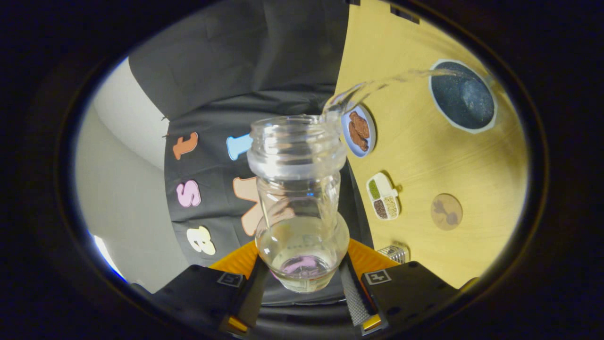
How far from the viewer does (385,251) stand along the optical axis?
0.347 meters

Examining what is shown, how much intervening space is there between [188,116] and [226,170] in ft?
2.451

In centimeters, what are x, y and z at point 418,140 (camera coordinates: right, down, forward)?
(21.2, -7.8, 23.0)

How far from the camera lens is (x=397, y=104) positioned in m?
0.250

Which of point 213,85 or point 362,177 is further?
point 213,85

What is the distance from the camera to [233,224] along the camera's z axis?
733mm

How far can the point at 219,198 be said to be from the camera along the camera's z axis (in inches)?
30.23

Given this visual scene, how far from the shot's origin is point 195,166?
2.710 feet

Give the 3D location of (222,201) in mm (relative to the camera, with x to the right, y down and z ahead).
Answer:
(-466, 165, 762)

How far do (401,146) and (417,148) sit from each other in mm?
49

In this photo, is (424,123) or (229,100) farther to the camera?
(229,100)

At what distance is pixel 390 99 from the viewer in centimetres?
26.4

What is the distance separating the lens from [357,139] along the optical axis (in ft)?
1.534

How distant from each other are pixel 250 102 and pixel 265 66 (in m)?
0.311

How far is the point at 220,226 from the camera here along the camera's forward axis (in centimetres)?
73.7

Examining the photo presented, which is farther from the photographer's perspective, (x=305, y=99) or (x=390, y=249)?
(x=305, y=99)

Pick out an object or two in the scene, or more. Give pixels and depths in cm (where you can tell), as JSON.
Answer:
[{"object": "yellow wooden table", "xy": [424, 156], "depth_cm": 22.5}, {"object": "thin clear stream", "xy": [373, 87]}, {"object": "clear plastic bottle", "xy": [299, 189]}, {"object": "round brown coaster", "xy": [446, 211]}, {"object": "cup", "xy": [462, 97]}]

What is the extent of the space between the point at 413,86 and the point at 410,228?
360 mm
